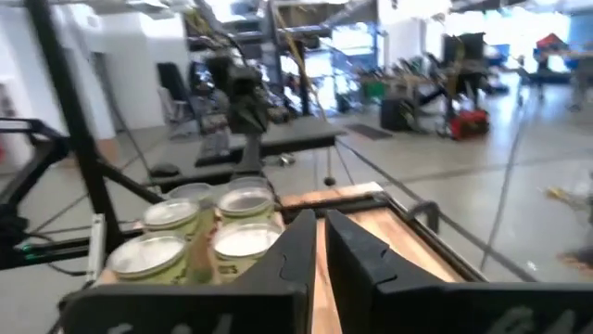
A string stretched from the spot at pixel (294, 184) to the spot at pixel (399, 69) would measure 3.49 m.
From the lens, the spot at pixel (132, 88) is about 4.94 m away.
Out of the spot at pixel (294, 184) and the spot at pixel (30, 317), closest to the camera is the spot at pixel (30, 317).
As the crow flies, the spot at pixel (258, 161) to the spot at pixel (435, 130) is 4.28 m.
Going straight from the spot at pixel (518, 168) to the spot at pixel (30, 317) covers 4.12 m.
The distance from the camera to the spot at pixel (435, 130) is 4.42 m.
